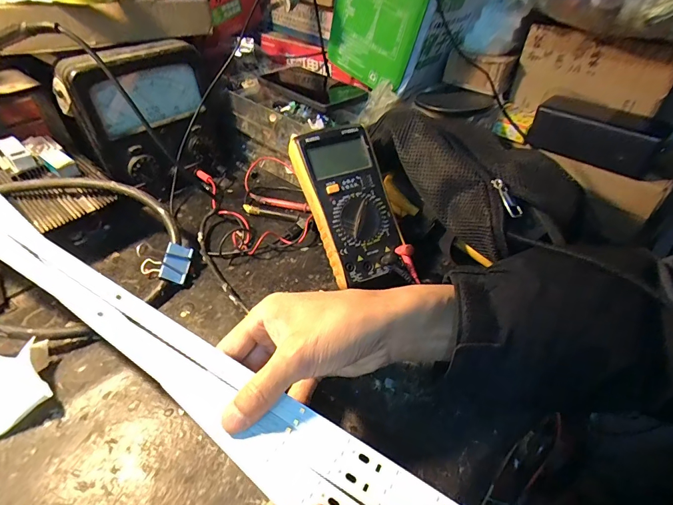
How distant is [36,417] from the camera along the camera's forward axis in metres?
0.297

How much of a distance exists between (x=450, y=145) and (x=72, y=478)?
16.17 inches

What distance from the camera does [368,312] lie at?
0.812ft

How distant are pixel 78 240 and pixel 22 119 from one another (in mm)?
204

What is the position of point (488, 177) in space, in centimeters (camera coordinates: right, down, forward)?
(14.0, -6.9, 34.7)

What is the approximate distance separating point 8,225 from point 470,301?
17.76 inches

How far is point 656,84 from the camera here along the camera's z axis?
38.8cm

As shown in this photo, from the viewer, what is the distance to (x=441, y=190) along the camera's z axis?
370 millimetres

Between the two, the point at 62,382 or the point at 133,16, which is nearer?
the point at 62,382

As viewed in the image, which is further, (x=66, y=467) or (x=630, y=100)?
(x=630, y=100)

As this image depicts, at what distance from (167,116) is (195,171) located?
3.24 inches

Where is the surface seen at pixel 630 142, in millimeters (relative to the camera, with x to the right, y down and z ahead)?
(310, -116, 398)

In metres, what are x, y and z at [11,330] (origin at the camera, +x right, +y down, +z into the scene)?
(-0.282, 0.068, 0.328)

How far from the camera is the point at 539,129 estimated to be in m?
0.447

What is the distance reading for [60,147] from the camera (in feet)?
1.584

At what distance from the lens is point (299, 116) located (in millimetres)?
482

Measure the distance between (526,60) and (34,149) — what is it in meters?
0.628

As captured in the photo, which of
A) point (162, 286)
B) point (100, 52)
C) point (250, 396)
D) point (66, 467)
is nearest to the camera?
point (250, 396)

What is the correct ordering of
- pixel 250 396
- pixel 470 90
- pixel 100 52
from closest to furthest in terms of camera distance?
pixel 250 396 → pixel 100 52 → pixel 470 90

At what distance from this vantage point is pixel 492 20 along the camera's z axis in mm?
455

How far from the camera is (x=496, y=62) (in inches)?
18.47

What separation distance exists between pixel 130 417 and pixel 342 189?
27.1cm
